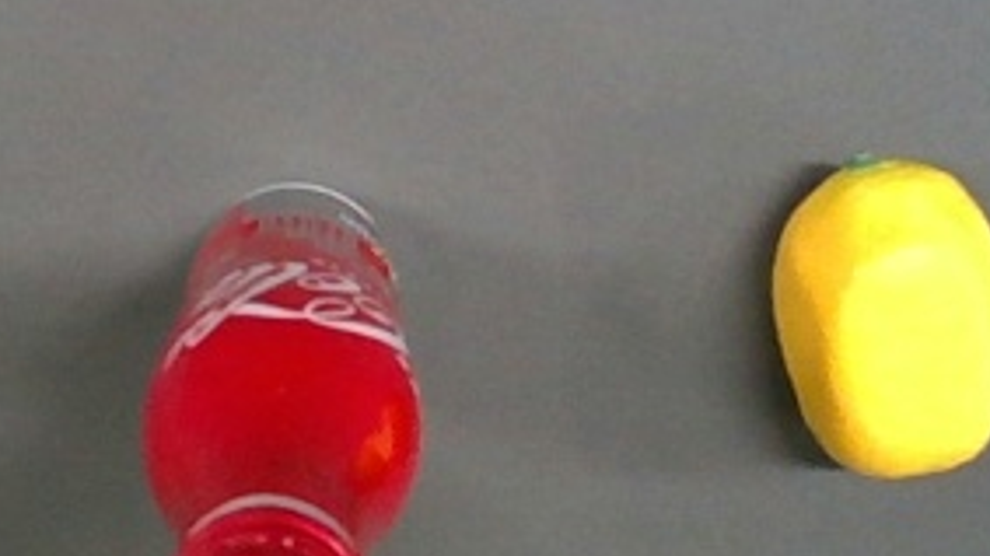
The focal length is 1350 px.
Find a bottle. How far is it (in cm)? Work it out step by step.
Position in the image: (285, 400)
Edges: (148, 463), (414, 463)
Span in pixels = 414 - 148 = 266 px
Real span ≈ 4.4 cm
Depth = focal length * real span / span in pixels = 1350 * 4.4 / 266 = 22.3 cm
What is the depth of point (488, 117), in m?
0.35
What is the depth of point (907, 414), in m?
0.32
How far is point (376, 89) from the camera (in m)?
0.35
